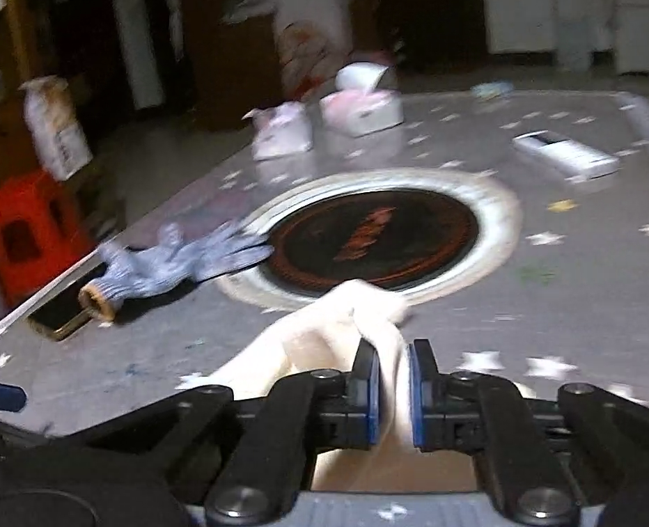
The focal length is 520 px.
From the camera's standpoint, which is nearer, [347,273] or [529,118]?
[347,273]

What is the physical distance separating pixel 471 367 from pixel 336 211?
12.08 inches

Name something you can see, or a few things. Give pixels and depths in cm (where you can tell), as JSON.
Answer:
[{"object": "red plastic stool", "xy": [34, 232], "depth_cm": 180.4}, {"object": "cream fleece garment", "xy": [323, 343]}, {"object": "white refrigerator", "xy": [638, 2], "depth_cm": 324.5}]

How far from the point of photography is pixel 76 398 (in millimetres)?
371

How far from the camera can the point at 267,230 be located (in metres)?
0.580

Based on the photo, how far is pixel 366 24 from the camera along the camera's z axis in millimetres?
4109

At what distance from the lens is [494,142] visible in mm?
694

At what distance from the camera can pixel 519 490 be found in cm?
5.7

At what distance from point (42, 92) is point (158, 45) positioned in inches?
111.78

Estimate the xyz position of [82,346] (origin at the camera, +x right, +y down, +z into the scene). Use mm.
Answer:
(-222, 78, 433)

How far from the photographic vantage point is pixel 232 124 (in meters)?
3.851

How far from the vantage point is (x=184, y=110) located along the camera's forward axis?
455.1cm

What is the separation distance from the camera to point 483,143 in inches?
27.34

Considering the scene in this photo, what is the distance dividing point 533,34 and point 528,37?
0.200 ft

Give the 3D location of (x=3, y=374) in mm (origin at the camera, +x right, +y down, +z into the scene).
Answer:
(-306, 108, 413)

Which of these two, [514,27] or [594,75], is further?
[514,27]

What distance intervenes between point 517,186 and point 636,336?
280 mm

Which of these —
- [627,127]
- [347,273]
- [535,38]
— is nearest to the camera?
[347,273]
